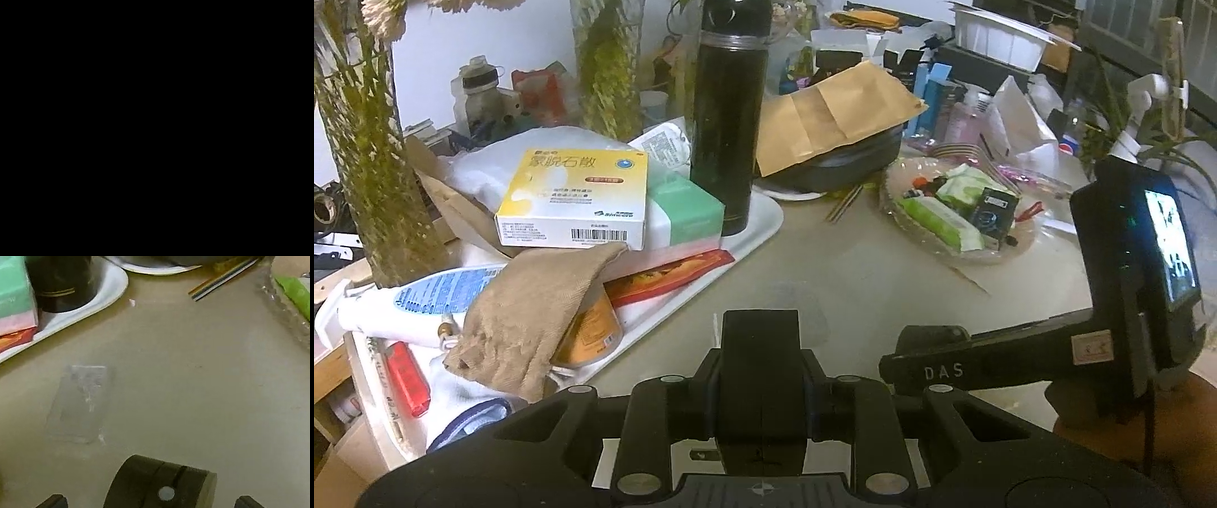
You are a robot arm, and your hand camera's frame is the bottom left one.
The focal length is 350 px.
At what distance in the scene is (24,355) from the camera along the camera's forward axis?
298 millimetres

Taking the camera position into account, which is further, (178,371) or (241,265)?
(241,265)

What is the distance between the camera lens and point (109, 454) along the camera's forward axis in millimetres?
224

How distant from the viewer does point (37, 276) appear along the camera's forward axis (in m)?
0.310

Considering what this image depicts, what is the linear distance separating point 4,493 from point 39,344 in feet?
0.483

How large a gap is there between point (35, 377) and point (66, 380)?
3.1 centimetres

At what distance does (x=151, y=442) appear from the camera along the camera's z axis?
22.9cm

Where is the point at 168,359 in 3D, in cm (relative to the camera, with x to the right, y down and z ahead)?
(1.1, -1.8, 28.4)

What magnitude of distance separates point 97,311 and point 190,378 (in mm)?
107

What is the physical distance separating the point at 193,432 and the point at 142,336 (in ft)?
0.361

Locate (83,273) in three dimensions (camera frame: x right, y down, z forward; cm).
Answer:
(-6.8, -10.6, 32.3)

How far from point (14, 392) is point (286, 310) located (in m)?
0.244

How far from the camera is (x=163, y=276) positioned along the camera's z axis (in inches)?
14.78

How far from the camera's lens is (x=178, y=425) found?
238mm

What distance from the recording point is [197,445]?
8.89 inches

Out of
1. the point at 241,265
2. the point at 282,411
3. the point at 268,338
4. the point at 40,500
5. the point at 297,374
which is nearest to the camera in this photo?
the point at 40,500

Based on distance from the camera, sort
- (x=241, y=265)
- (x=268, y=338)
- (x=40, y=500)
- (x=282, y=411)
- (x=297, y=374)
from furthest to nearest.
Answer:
(x=241, y=265) → (x=268, y=338) → (x=297, y=374) → (x=282, y=411) → (x=40, y=500)

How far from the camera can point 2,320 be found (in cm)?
28.5

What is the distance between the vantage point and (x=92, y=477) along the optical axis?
0.699ft

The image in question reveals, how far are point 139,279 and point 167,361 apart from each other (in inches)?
5.30

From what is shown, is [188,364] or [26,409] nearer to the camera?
[26,409]

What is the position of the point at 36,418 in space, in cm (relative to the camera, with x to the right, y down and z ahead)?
(-8.7, 2.6, 24.8)

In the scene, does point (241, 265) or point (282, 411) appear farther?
point (241, 265)
